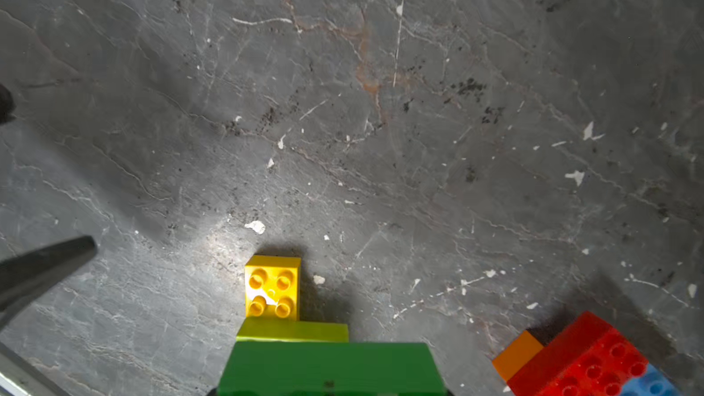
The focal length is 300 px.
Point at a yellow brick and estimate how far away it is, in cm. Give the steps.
Position in the image: (272, 286)
Opposite edges: (246, 286), (299, 288)
Size in pixels = √((299 − 246)² + (288 − 286)²) = 53 px
Actual size ≈ 3.1 cm
Distance from the camera = focal length × actual size / size in pixels = 300 × 3.1 / 53 = 17.5 cm
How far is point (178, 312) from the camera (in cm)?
20.7
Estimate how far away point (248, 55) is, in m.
0.169
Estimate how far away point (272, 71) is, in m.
0.171
